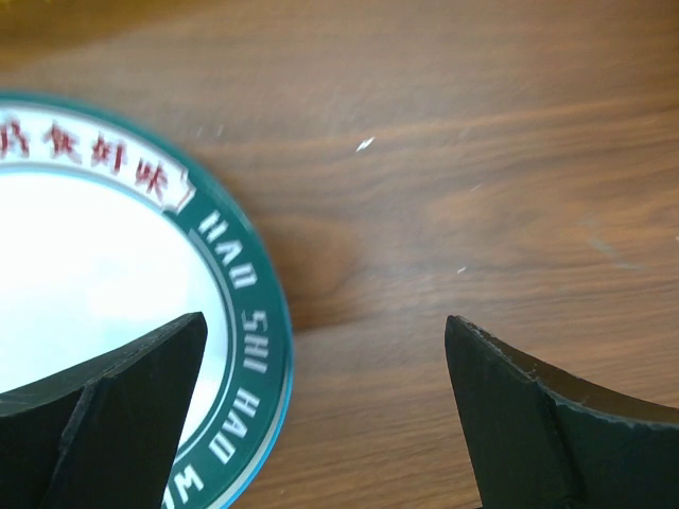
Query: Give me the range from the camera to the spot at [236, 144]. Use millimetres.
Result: 205
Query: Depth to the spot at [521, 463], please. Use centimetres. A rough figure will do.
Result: 9
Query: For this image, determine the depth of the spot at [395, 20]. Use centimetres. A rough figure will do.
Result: 21
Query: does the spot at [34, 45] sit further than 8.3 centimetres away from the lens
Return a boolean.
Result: True
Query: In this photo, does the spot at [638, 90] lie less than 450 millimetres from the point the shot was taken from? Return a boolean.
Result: True
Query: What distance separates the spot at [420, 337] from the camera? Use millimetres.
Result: 237
